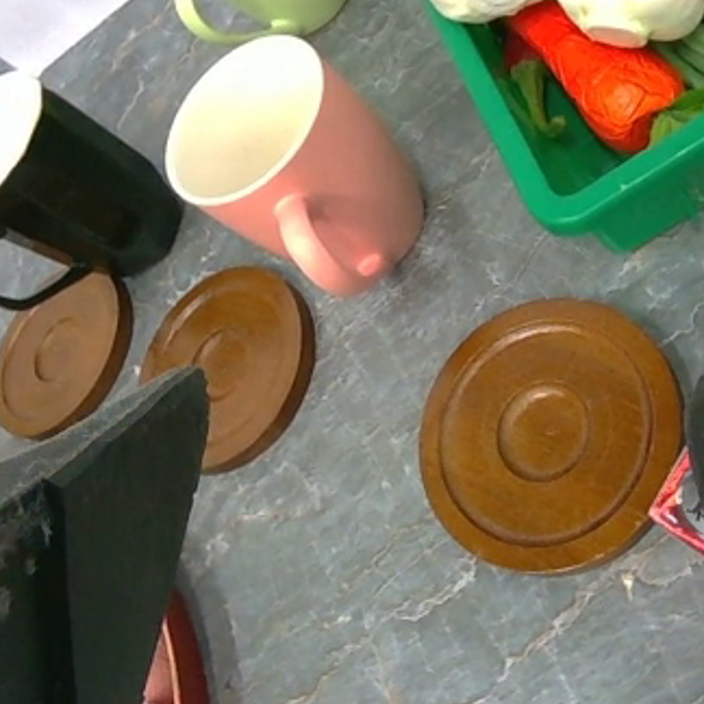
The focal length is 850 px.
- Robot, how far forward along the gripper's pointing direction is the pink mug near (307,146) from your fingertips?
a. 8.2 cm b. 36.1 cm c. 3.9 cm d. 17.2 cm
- d
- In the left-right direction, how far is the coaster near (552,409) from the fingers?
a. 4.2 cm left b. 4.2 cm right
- b
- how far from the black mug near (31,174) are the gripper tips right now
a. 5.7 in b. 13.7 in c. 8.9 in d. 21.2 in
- b
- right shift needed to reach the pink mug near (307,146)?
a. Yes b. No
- b
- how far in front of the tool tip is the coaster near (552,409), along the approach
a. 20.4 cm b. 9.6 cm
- b
